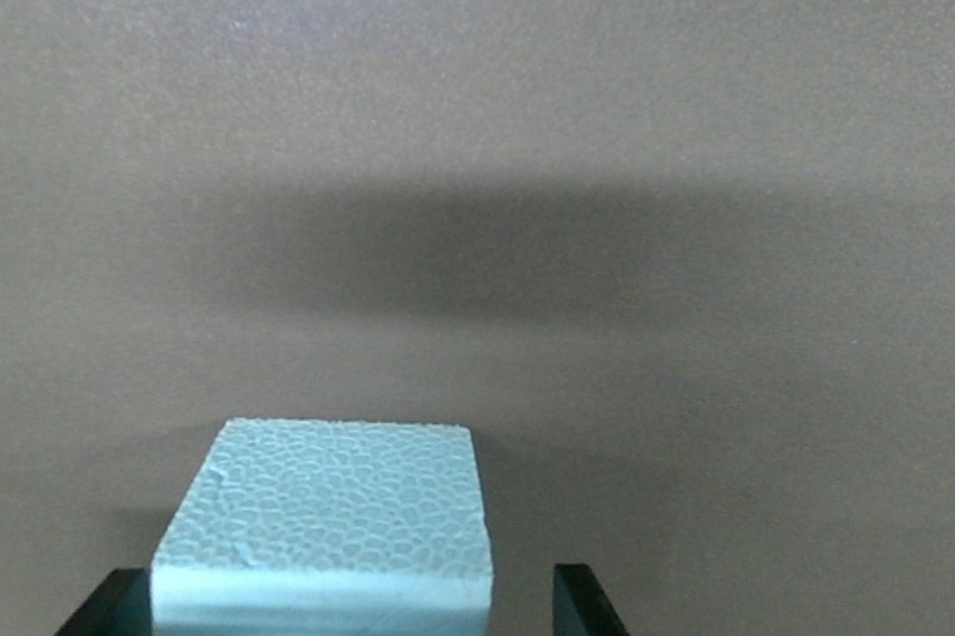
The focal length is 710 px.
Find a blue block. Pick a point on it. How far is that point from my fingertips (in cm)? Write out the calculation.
Where the fingertips would meet: pixel (355, 613), depth ≈ 16.4 cm
Blue block: pixel (323, 565), depth ≈ 11.2 cm
Forward = object depth − fingertip depth = 11.2 − 16.4 = -5.2 cm
Right of the fingertips ≈ -0.2 cm
Down from the fingertips ≈ -2.8 cm
Distance = √(forward² + right² + down²) = √((-5.2)² + (-0.2)² + (-2.8)²) = 5.9 cm
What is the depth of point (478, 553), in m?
0.117
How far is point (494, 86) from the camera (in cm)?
14.4
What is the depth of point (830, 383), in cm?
16.3
